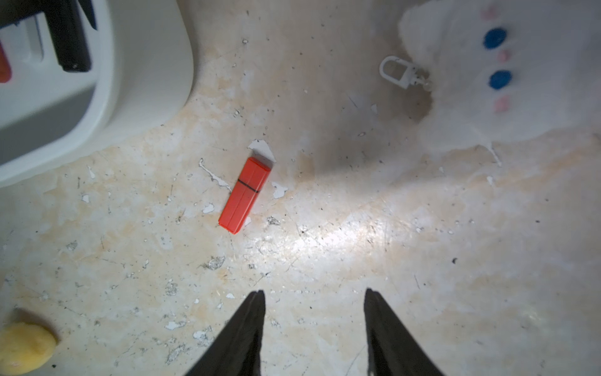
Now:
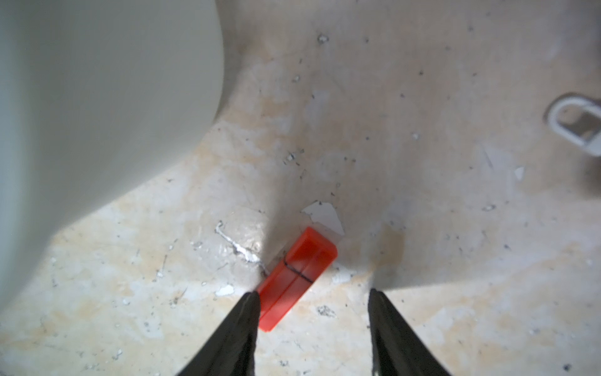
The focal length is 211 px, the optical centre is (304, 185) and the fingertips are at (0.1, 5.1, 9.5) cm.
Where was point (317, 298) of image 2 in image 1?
[266, 211]
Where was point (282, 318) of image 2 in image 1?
[243, 223]
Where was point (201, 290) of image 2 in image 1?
[194, 209]
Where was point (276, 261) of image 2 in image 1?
[235, 183]
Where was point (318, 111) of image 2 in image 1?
[248, 82]
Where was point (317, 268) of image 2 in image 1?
[258, 181]
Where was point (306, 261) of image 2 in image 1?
[250, 177]
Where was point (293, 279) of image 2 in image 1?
[244, 191]
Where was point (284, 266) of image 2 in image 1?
[238, 183]
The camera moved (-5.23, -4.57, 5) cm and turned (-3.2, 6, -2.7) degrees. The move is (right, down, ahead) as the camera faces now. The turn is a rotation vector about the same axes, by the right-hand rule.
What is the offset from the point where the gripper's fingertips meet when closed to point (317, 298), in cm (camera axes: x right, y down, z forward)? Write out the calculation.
Match in image 1: (266, 211)
Lens distortion: small
Corrected for the turn = (266, 211) rotated by (3.2, -6, 2.7) degrees = (242, 197)
Disparity in y = 197 - 298 = -101 px
Pixels from centre = 197 - 185 = 12 px
Depth = (focal length · move down - pixels from centre · move ahead) / disparity = (211 · (-4.57) - 12 · 5) / (-101) = (-964.27 - 60) / (-101) = -1024.27 / (-101) = 10.1 cm
Right of the camera ≈ 0.6 cm
Down from the camera ≈ 5.1 cm
From the fingertips = (right, down, depth) - fingertips = (0.6, 5.1, 10.1) - (0.1, 5.1, 9.5) = (0.5, 0.0, 0.6) cm
If I closed now, would that point be between the fingertips? maybe
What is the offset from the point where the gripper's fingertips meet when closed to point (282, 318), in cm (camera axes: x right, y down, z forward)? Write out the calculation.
Match in image 1: (243, 223)
Lens distortion: small
Corrected for the turn = (243, 223) rotated by (3.2, -6, 2.7) degrees = (217, 209)
Disparity in y = 209 - 318 = -109 px
Pixels from centre = 209 - 185 = 24 px
Depth = (focal length · move down - pixels from centre · move ahead) / disparity = (211 · (-4.57) - 24 · 5) / (-109) = (-964.27 - 120) / (-109) = -1084.27 / (-109) = 9.9 cm
Right of the camera ≈ -1.1 cm
Down from the camera ≈ 5.8 cm
From the fingertips = (right, down, depth) - fingertips = (-1.1, 5.8, 9.9) - (0.1, 5.1, 9.5) = (-1.2, 0.7, 0.4) cm
If I closed now, would that point be between the fingertips? yes
